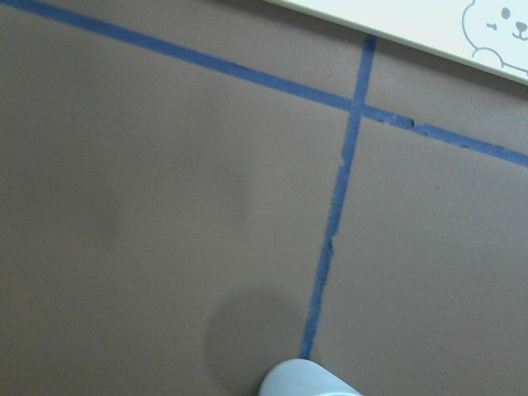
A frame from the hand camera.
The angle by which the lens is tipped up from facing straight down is 9°.
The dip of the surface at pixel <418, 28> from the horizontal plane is 0°.
